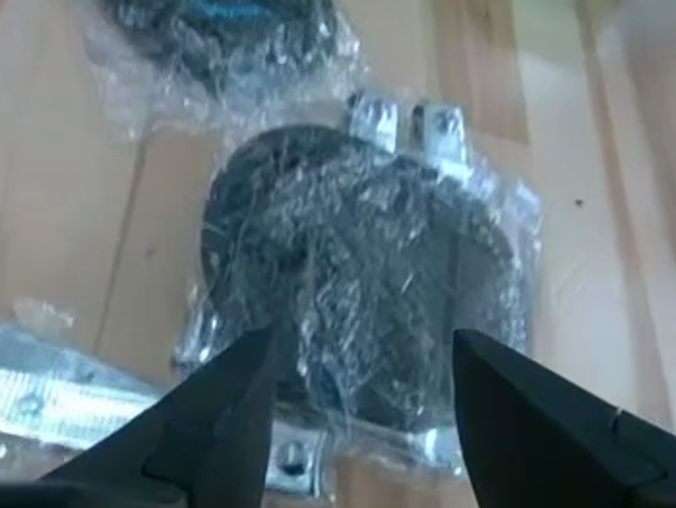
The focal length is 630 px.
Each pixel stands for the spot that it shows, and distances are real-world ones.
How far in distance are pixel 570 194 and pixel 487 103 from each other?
0.147 ft

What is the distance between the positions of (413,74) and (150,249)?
0.384 ft

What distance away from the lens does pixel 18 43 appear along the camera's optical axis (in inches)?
6.55

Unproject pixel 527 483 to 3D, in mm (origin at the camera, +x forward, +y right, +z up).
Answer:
(78, 23, -28)

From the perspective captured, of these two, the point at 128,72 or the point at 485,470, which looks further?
the point at 128,72

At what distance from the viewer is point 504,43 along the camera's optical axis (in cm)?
25.1

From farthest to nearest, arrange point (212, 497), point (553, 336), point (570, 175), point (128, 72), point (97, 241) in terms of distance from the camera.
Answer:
point (570, 175)
point (553, 336)
point (128, 72)
point (97, 241)
point (212, 497)

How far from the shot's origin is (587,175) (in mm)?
238

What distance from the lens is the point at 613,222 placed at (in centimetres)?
23.3

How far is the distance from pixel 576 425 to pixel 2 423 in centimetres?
11.2

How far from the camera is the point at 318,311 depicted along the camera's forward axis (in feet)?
0.47

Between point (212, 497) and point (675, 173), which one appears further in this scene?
point (675, 173)

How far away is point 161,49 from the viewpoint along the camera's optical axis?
0.18 metres

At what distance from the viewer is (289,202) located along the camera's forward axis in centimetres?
14.9

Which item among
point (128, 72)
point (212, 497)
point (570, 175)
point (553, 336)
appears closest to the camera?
point (212, 497)

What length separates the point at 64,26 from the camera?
17.4cm

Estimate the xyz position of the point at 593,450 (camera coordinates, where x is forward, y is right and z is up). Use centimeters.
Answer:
(6.5, 2.6, -2.0)

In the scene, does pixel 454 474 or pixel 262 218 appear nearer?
pixel 262 218

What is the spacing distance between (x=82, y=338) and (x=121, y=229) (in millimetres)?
29

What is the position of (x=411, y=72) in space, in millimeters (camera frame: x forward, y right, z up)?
(223, 26, 64)

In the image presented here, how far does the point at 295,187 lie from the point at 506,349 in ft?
0.24

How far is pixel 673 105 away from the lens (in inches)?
11.06

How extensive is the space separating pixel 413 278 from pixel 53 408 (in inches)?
3.47
